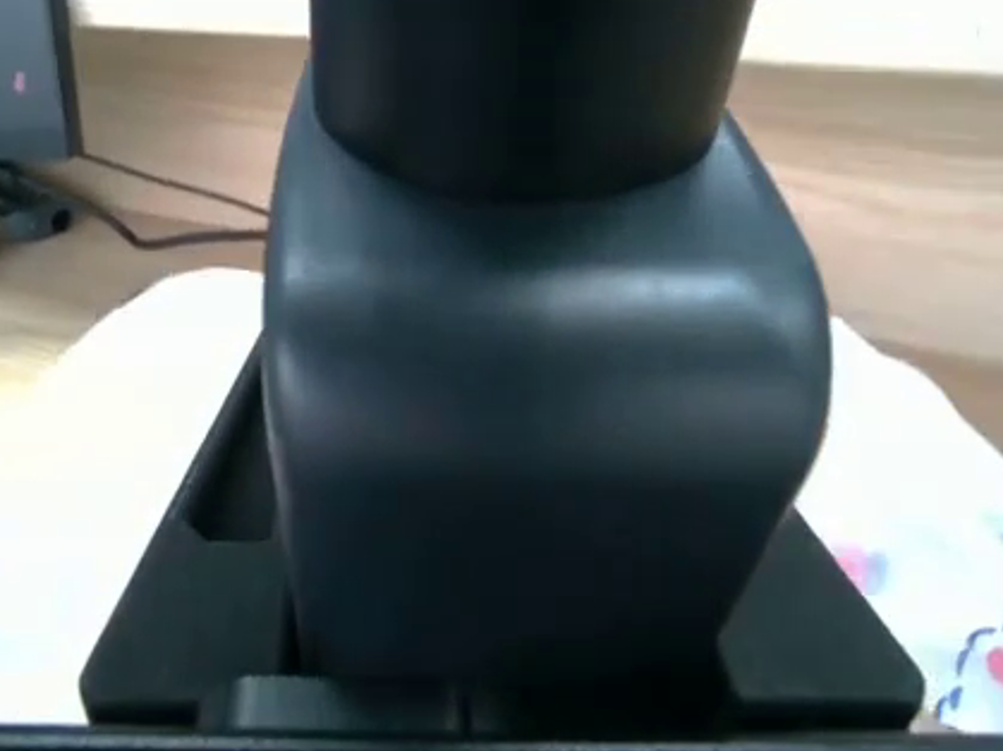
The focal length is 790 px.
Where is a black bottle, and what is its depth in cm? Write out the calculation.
Location: (549, 359)
Endpoints: (266, 302), (824, 302)
Apparent span = 824 − 266 = 558 px
Physical span ≈ 3.8 cm
Depth = focal length × physical span ÷ apparent span = 790 × 3.8 ÷ 558 = 5.4 cm
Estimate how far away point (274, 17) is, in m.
0.34
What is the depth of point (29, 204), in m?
0.55
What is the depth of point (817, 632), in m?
0.07
